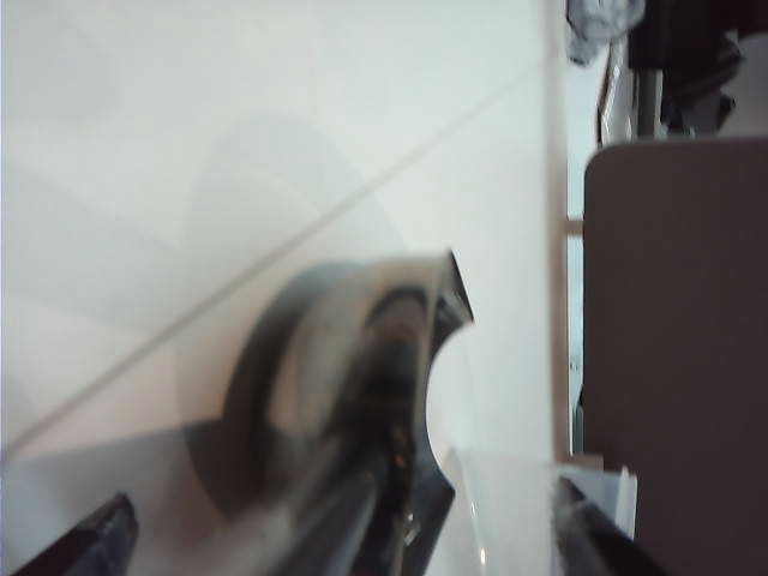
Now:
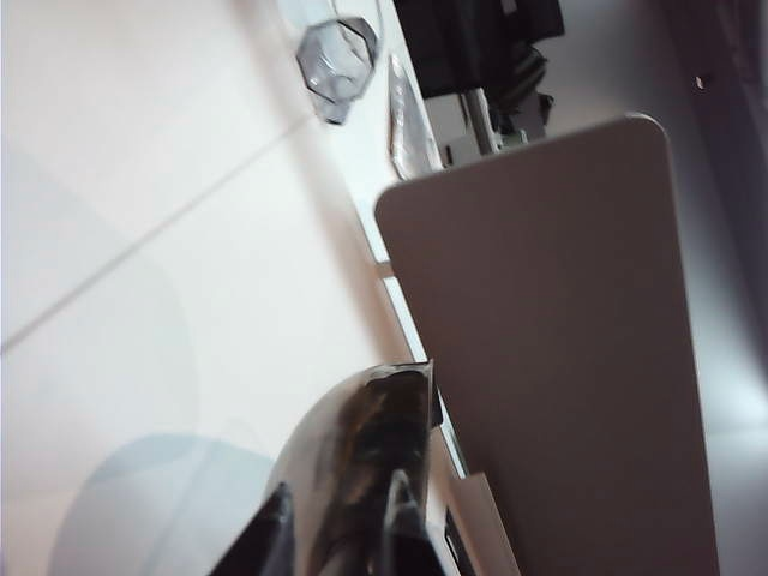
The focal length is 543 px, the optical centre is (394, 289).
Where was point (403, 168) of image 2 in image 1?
[606, 131]
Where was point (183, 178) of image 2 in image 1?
[484, 76]
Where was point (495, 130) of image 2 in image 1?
[662, 119]
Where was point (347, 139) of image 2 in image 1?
[579, 84]
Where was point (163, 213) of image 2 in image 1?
[468, 105]
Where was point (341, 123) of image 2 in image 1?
[584, 64]
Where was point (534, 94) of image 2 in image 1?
[717, 93]
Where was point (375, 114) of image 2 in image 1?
[597, 67]
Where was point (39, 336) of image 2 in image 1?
[390, 185]
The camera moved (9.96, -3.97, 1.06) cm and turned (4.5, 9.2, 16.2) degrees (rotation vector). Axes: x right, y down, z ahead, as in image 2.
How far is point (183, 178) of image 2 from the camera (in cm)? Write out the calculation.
Match in image 1: (484, 76)
Lens distortion: small
With the camera's turn undone = (484, 76) rotated by (-4.5, -9.2, -16.2) degrees = (341, 120)
Disparity in x = 341 - 183 = 158 px
Pixels from centre = 341 - 394 = -53 px
Depth = (focal length * move right - pixels from centre * move ahead) / disparity = (543 * 9.96 - (-53) * 1.06) / 158 = (5408.28 - (-56.18)) / 158 = 5464.46 / 158 = 34.6 cm
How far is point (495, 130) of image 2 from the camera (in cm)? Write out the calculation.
Match in image 1: (662, 119)
Lens distortion: small
With the camera's turn undone = (662, 119) rotated by (-4.5, -9.2, -16.2) degrees = (510, 122)
Disparity in x = 510 - 495 = 15 px
Pixels from centre = 510 - 394 = 116 px
Depth = (focal length * move right - pixels from centre * move ahead) / disparity = (543 * 9.96 - 116 * 1.06) / 15 = (5408.28 - 122.96) / 15 = 5285.32 / 15 = 352.4 cm
